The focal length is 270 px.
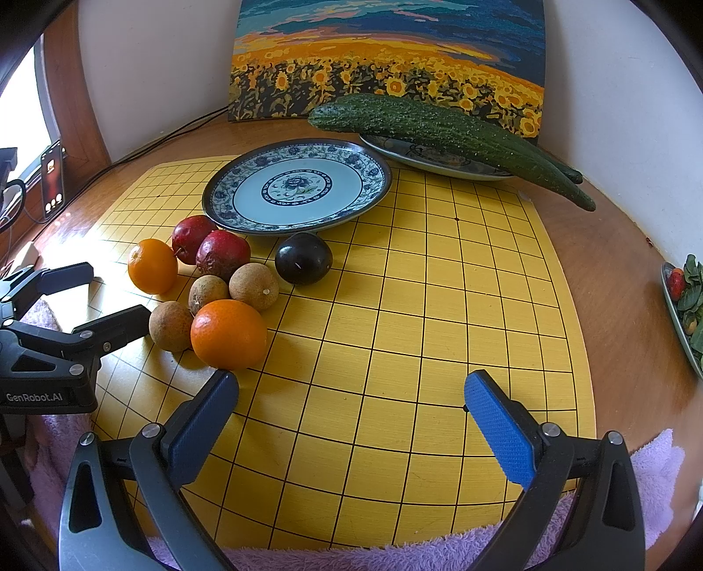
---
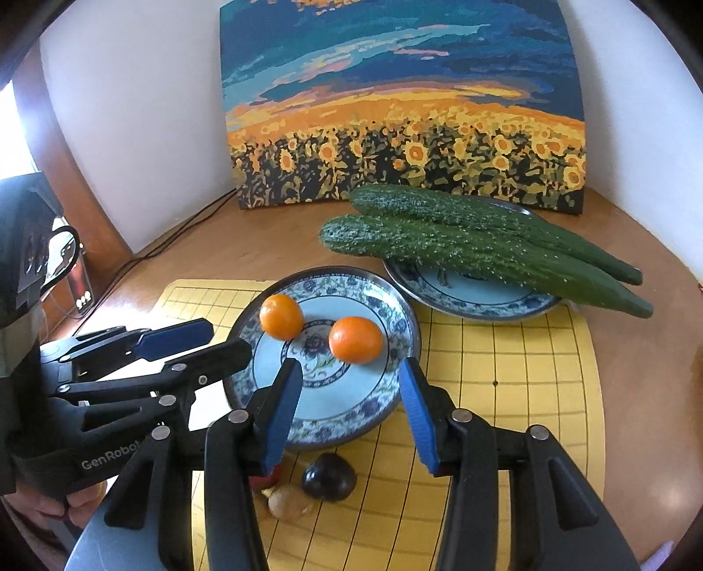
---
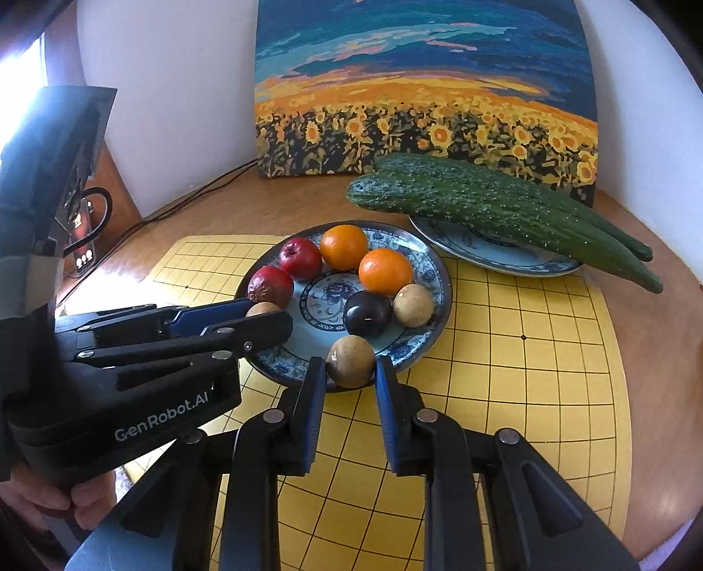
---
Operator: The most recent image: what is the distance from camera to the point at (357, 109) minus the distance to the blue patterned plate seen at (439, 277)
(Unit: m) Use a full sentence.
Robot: Subtracting the depth of the blue patterned plate seen at (439, 277) from that of the point at (357, 109) gives 0.119 meters.
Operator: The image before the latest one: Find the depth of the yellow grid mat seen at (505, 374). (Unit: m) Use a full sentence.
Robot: Seen from the camera, the yellow grid mat seen at (505, 374) lies at a depth of 0.154 meters.
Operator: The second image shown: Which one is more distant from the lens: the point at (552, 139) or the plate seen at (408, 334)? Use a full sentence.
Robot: Seen from the camera, of the point at (552, 139) and the plate seen at (408, 334) the further one is the point at (552, 139).
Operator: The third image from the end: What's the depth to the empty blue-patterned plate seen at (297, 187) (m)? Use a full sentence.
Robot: The empty blue-patterned plate seen at (297, 187) has a depth from the camera of 0.200 meters.
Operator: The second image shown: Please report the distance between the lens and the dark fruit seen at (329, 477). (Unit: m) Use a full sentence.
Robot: The camera sees the dark fruit seen at (329, 477) at a depth of 0.117 meters.
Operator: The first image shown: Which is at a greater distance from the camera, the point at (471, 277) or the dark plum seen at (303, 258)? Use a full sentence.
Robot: Of the two, the point at (471, 277) and the dark plum seen at (303, 258), the farther is the point at (471, 277).
